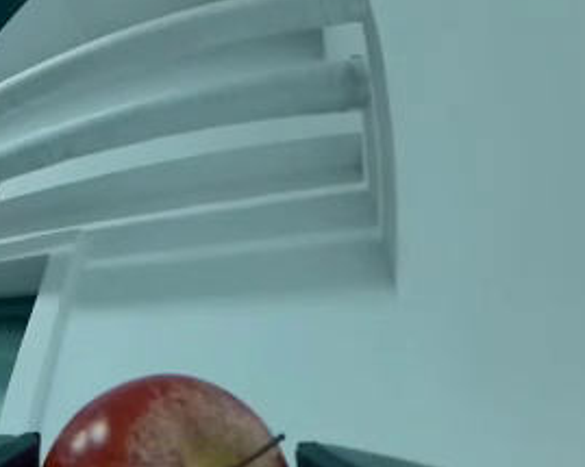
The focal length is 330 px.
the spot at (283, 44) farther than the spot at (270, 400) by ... 87.7 centimeters
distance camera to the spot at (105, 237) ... 100.0 centimeters
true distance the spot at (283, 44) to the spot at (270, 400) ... 155.3 centimeters
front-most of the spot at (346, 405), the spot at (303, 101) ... the spot at (346, 405)
